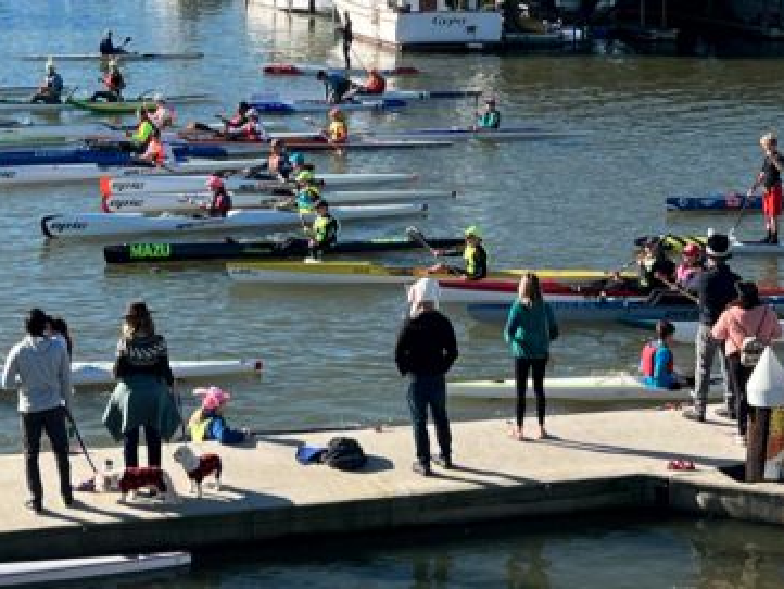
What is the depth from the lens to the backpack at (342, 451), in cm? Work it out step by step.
Edges: (321, 457), (367, 457)
Physical span across the line of sight ~ 36.6 cm
Apparent span = 367 - 321 = 46 px
Focal length ~ 1970 px
Distance = focal length * physical span / apparent span = 1970 * 36.6 / 46 = 1567.4 cm
